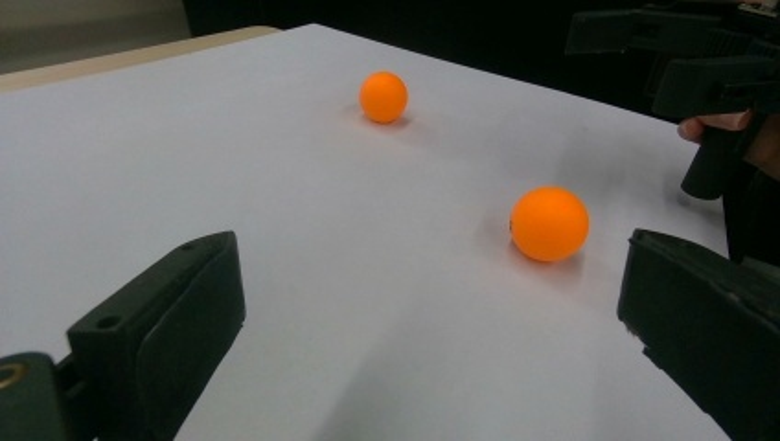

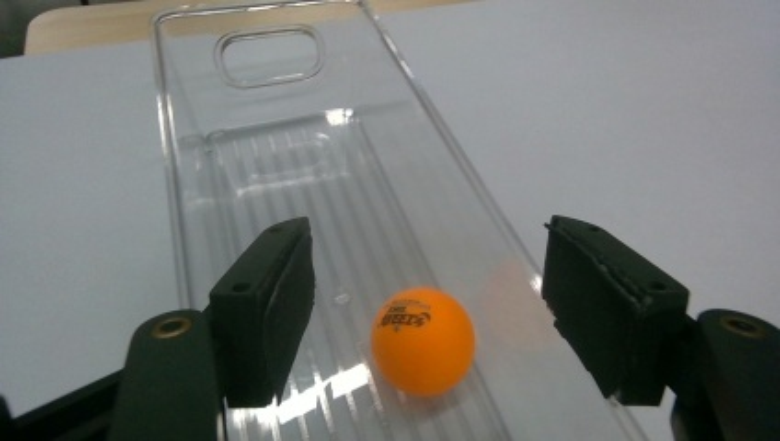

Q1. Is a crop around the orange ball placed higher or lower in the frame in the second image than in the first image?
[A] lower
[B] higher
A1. A

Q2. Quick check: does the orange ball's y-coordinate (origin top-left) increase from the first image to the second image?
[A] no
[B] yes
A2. B

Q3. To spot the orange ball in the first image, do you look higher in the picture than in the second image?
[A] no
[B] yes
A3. B

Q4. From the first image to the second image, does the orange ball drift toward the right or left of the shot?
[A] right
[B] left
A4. B

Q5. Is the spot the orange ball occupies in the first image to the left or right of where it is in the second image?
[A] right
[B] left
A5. A

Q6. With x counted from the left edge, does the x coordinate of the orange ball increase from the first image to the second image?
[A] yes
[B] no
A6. B

